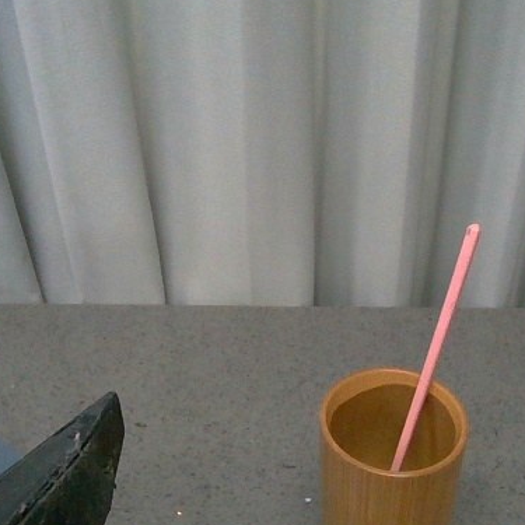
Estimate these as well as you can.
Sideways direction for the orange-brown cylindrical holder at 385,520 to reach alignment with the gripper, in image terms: left.
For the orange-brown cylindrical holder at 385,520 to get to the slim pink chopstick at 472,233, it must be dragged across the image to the right.
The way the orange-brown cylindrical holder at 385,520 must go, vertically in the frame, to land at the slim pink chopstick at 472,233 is up.
